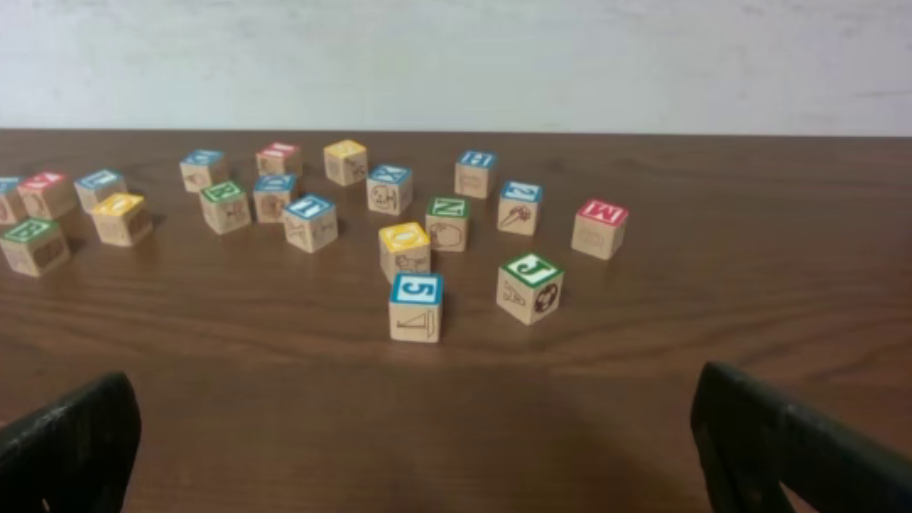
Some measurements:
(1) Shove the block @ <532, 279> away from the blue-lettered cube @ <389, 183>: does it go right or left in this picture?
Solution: right
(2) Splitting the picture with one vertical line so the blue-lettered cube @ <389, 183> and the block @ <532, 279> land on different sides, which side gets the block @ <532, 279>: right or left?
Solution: right
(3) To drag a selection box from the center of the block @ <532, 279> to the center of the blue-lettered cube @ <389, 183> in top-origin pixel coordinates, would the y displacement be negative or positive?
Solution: negative
